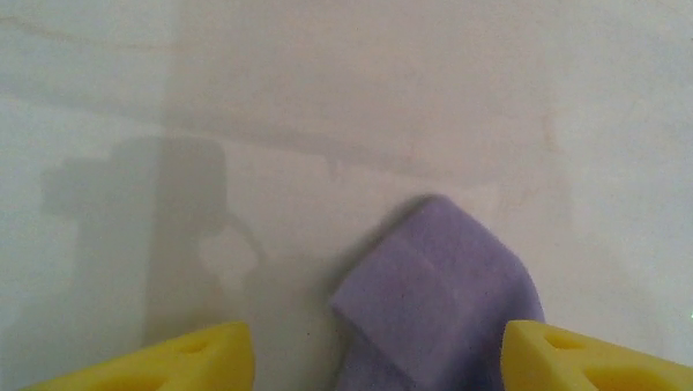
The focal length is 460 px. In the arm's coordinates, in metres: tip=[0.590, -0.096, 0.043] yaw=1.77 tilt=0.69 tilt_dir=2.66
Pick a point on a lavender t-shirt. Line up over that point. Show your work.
Lavender t-shirt: at (445, 297)
Where the gripper would land: (359, 333)
Offset right in the image ≈ 0.023 m
Offset up in the image ≈ 0.006 m
Image right, in the arm's axes = (cos(yaw), sin(yaw)) = (cos(1.77), sin(1.77)) = (-0.198, 0.980)
Image up, in the arm's axes = (-sin(yaw), cos(yaw)) = (-0.980, -0.198)
Move = offset right * image right + offset up * image up = 0.023 * (-0.198, 0.980) + 0.006 * (-0.980, -0.198) = (-0.010, 0.021) m
Goal = tip + move = (0.590, -0.096) + (-0.010, 0.021) = (0.580, -0.075) m
Length of the move = sqrt((-0.010)^2 + 0.021^2) = 0.023 m
Lined up already (within 0.02 m)? 0.023 >= 0.02, so no
